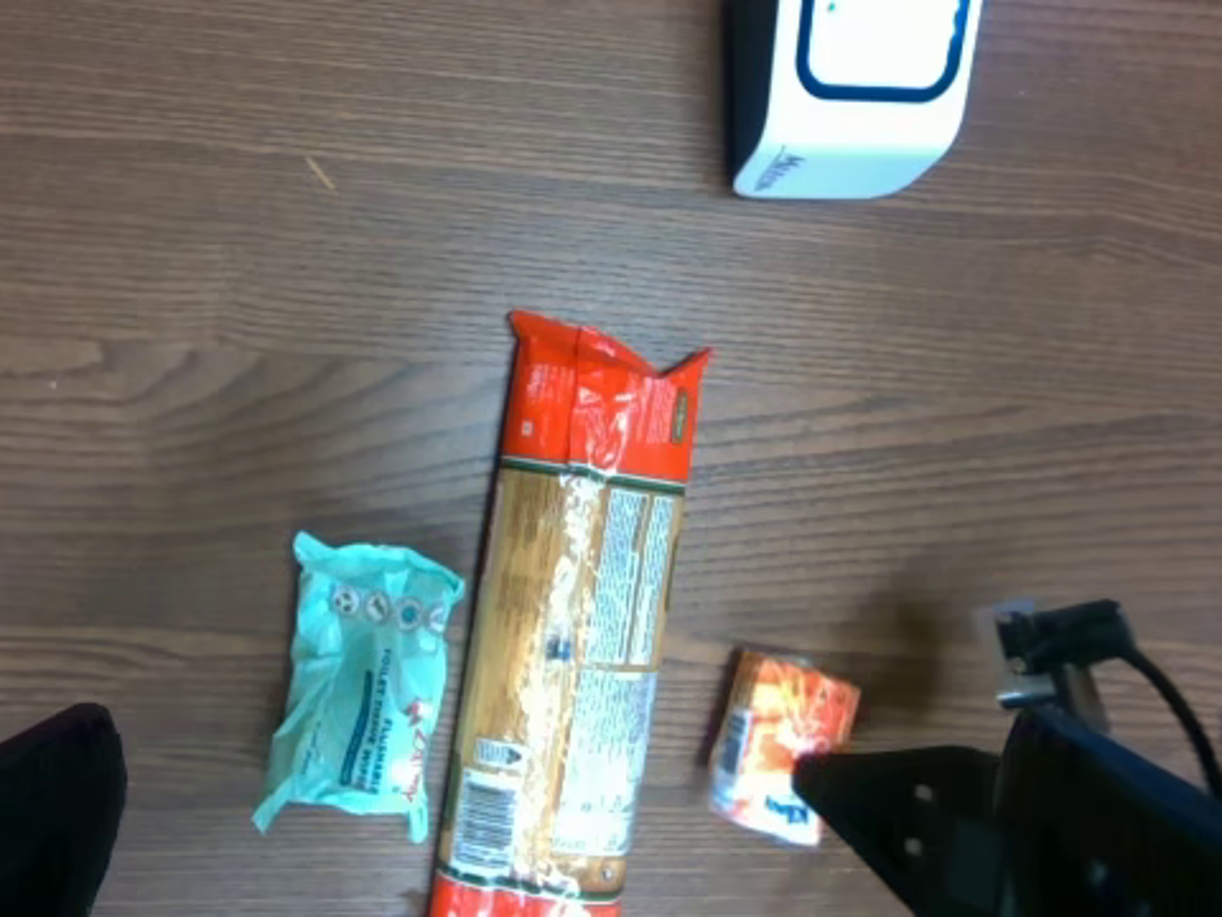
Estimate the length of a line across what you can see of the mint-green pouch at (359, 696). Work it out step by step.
Physical size ≈ 10.9 cm
Edge pixels: (343, 807), (382, 545)
Size in the image = sqrt((382 - 343)^2 + (807 - 545)^2) = 265 px
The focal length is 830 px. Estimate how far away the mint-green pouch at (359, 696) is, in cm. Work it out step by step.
Distance from the camera = focal length * physical size / size in the image = 830 * 10.9 / 265 = 34.1 cm
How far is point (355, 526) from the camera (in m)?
0.373
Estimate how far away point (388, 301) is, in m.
0.375
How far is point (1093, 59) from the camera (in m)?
0.430
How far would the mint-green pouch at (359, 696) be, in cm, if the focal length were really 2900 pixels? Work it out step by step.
Distance from the camera = focal length * physical size / size in the image = 2900 * 10.9 / 265 = 119.3 cm
